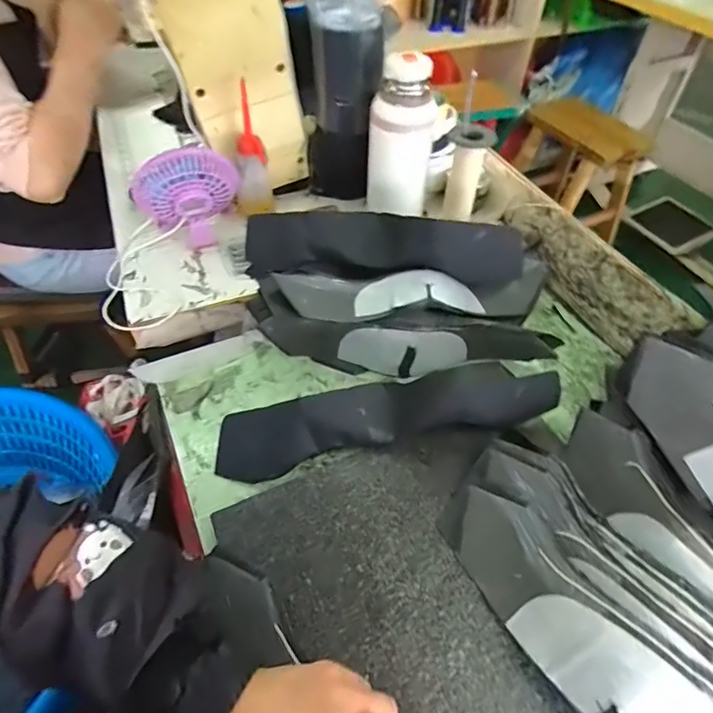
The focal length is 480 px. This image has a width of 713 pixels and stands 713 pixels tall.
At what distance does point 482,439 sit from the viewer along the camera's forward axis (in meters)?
0.460

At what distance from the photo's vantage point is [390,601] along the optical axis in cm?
37.8

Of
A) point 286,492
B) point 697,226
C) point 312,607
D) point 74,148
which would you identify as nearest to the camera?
point 312,607

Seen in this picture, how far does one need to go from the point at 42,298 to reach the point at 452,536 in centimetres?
99.3

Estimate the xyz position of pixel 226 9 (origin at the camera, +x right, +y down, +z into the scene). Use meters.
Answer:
(-0.146, -0.390, 0.538)

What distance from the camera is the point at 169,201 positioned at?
2.001ft

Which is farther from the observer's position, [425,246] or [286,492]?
[425,246]

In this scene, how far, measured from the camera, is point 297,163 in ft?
2.325

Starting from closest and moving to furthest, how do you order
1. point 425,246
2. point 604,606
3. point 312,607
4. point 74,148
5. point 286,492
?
point 604,606
point 312,607
point 286,492
point 425,246
point 74,148

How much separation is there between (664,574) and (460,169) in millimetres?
492

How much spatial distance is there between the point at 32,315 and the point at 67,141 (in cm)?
39.7

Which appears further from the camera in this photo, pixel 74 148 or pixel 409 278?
pixel 74 148

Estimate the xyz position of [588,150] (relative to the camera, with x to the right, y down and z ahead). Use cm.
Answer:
(77.8, -69.1, 160.5)

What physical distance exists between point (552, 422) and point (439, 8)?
195.1 centimetres

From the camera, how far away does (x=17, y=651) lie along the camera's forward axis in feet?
0.946

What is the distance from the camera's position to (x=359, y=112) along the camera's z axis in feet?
2.167

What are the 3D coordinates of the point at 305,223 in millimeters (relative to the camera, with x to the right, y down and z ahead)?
(-63, -165, 592)

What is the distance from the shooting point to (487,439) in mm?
460

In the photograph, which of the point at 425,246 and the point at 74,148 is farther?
the point at 74,148

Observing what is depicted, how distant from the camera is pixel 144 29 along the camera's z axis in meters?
0.505

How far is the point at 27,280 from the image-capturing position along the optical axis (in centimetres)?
96.5

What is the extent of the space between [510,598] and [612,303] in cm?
37.7

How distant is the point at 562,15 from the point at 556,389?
2.172 metres
